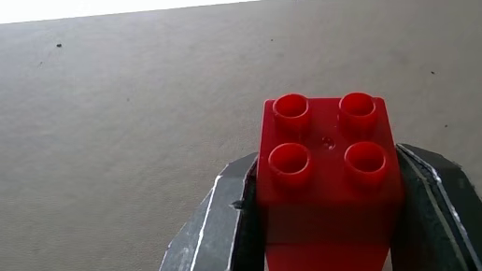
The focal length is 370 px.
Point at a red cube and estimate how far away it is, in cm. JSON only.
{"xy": [327, 169], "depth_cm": 7.7}
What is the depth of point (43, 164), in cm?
13.8
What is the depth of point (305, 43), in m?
0.17
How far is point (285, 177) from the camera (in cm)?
7.2
